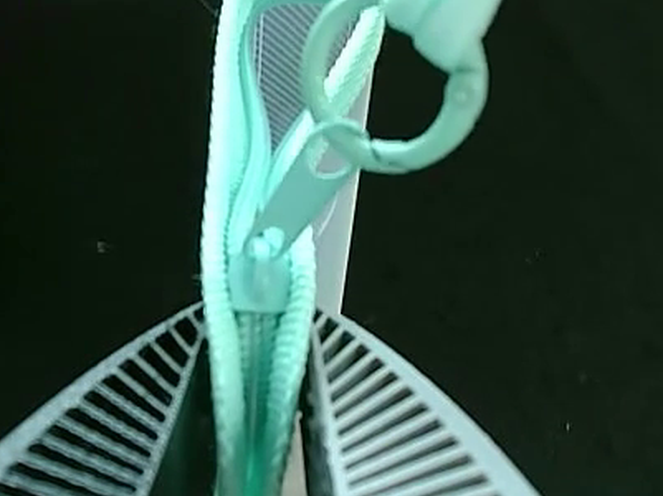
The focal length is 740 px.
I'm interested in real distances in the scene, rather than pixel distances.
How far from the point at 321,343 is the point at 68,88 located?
0.389m

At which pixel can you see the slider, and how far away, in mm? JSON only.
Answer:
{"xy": [265, 253], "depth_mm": 130}

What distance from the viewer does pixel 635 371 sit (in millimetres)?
340

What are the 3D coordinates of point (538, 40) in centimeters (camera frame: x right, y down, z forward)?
(12.6, -12.7, 45.5)

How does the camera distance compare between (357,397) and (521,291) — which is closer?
(357,397)

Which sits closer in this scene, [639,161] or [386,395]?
[386,395]

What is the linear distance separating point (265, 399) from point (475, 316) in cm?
23.7

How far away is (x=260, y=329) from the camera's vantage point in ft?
0.422

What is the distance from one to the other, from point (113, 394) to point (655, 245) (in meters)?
0.330

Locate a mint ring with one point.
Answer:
[402,85]

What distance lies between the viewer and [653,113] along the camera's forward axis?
1.398 ft

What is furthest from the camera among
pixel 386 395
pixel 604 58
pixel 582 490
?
pixel 604 58

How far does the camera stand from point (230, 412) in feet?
0.400

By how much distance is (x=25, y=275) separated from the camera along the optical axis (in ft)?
1.323

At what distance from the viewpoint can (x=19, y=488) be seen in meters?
0.091

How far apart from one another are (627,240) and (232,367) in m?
0.303

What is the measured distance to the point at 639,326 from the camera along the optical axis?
35.2 cm

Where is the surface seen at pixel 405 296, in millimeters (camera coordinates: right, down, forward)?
(35, 23, 353)

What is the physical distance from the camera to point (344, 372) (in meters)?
0.117
